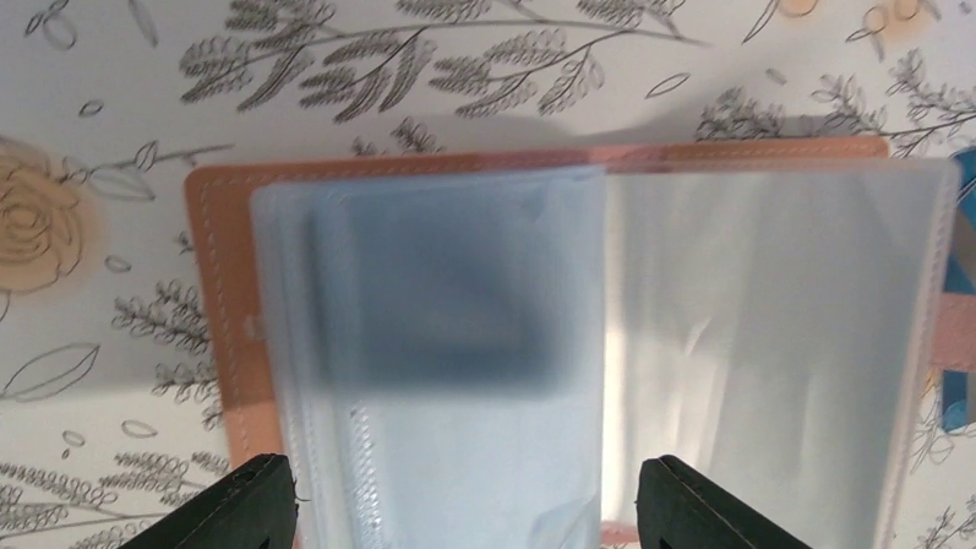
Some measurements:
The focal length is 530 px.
left or right for the floral table cover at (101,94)
Tell me briefly. Left!
How far do you have to raise or lower the gripper, in its own frame, to point straight at the floral table cover? Tell me briefly. 6.3 centimeters up relative to the gripper axis.
